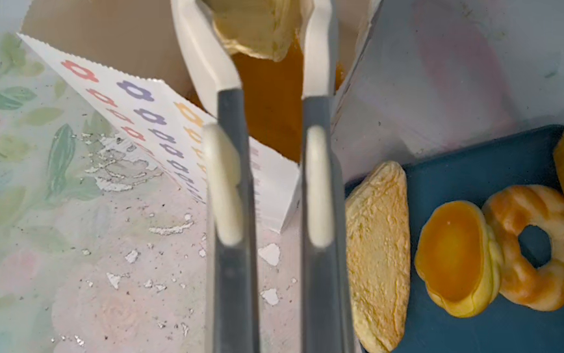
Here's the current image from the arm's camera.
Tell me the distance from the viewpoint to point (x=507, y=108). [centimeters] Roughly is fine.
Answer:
Roughly 45cm.
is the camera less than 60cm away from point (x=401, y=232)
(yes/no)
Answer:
Yes.
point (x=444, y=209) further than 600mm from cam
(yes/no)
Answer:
No.
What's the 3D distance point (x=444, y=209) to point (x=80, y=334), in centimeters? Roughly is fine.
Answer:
Roughly 34cm.
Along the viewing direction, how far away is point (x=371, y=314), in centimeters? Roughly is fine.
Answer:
Roughly 36cm.
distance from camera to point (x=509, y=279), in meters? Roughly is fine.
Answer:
Roughly 0.39m.
